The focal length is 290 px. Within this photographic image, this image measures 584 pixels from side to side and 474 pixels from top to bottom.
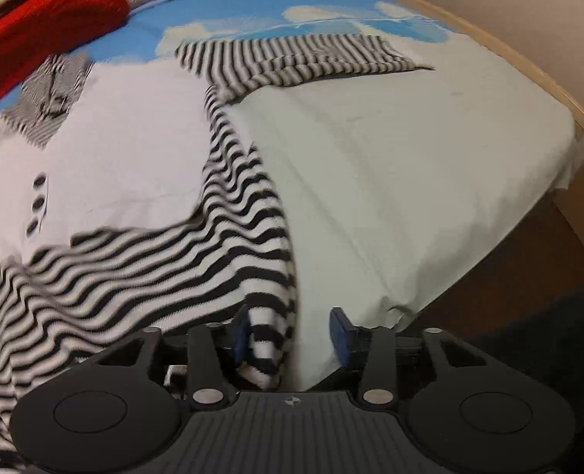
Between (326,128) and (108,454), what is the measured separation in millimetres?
300

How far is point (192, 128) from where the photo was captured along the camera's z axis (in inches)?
11.06

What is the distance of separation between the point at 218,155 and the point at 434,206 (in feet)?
0.636

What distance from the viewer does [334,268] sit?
191 mm

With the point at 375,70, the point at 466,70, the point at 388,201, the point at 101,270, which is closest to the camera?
the point at 101,270

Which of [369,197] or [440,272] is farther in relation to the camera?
[369,197]

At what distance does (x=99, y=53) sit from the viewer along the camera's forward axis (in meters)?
0.454

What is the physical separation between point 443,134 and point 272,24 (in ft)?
1.377

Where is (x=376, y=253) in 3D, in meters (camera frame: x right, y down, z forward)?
(0.061, 0.012, 0.203)

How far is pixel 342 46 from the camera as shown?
397 millimetres

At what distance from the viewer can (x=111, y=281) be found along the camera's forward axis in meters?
0.179

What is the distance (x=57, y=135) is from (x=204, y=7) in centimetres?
56.8

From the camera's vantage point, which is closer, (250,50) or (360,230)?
(360,230)

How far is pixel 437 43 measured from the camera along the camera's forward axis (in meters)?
0.486

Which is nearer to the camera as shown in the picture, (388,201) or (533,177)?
(388,201)

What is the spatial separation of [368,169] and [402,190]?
3.7 cm

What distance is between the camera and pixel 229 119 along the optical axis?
244 millimetres

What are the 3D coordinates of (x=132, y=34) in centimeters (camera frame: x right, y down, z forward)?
(-39.4, -50.4, 49.8)

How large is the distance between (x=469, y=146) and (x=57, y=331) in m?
0.438

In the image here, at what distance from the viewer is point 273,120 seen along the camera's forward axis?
0.941 ft

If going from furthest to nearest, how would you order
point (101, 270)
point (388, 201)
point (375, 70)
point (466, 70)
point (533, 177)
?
1. point (466, 70)
2. point (375, 70)
3. point (533, 177)
4. point (388, 201)
5. point (101, 270)

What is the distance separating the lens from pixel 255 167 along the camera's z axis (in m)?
0.205

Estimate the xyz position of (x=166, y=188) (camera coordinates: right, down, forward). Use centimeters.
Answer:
(-11.1, -4.4, 23.7)
